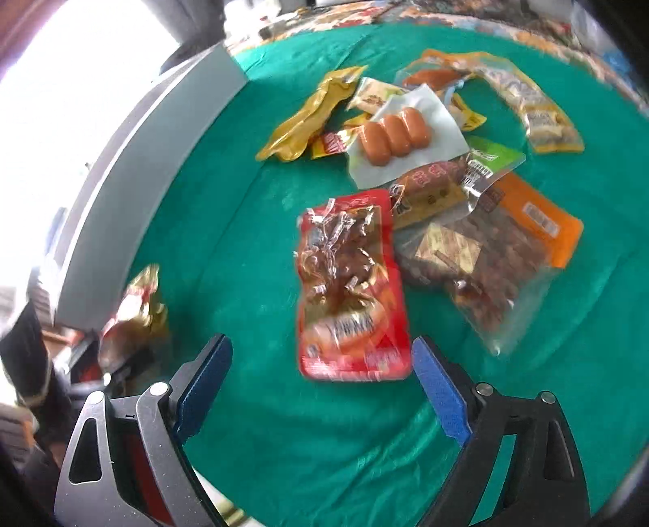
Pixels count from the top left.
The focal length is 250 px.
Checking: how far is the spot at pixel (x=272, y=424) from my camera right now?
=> Depth: 13.3 cm.
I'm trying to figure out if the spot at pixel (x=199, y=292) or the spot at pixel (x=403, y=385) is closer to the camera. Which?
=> The spot at pixel (x=403, y=385) is nearer the lens.
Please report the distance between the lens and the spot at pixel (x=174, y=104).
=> I'd say 24.3 cm.
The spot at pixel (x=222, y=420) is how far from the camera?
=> I'd estimate 14.4 cm.
